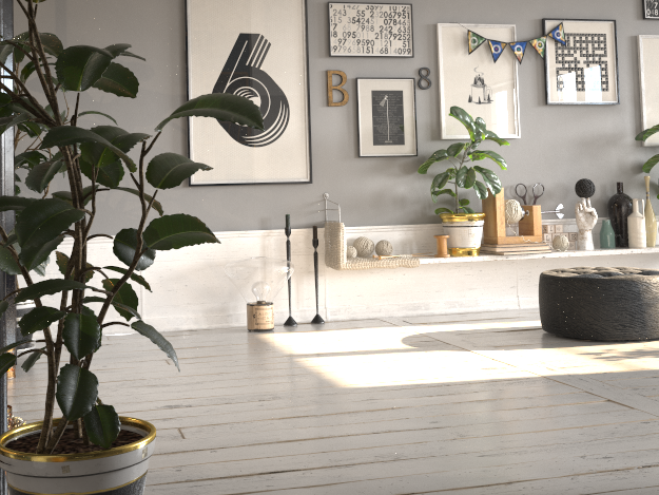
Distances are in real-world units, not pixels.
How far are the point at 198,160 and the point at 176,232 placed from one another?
3825mm

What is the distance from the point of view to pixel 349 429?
3.37 m

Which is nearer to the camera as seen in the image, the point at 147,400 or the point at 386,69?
the point at 147,400

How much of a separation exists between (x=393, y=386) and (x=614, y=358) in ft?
4.02

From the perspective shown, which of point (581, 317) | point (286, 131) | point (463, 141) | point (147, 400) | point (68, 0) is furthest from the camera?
point (463, 141)

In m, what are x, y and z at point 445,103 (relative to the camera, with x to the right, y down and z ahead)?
(0.79, -0.97, 6.31)

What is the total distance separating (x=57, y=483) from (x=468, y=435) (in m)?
1.64

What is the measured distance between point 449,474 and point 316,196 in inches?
135

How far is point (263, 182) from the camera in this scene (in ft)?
19.5

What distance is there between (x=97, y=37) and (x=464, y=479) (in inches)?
153

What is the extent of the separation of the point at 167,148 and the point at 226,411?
8.27ft

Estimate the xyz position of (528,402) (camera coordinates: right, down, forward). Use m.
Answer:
(0.76, 0.59, 3.74)

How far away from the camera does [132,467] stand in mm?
2083

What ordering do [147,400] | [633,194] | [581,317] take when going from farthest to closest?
[633,194], [581,317], [147,400]

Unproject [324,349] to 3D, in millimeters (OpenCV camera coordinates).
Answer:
(-31, 530, 5007)

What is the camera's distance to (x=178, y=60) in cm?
577

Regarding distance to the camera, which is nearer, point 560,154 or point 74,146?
point 74,146

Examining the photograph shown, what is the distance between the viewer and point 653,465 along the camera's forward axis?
289 centimetres

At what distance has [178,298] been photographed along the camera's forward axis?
584 cm

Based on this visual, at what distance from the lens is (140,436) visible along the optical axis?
7.34 ft

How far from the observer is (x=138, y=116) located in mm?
5708

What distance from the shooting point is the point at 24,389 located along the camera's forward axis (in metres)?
4.11
